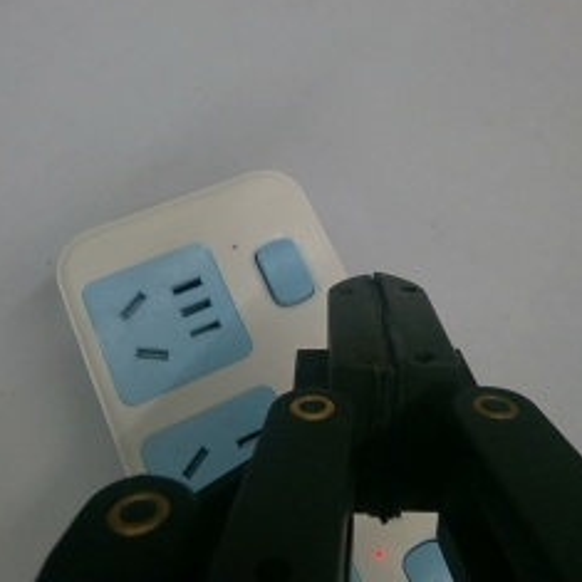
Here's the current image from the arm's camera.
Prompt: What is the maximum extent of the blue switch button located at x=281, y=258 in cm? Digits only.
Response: 2

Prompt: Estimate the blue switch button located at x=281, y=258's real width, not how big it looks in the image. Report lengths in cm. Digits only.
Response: 1

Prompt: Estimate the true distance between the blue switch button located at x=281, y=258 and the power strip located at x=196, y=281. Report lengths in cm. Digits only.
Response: 2

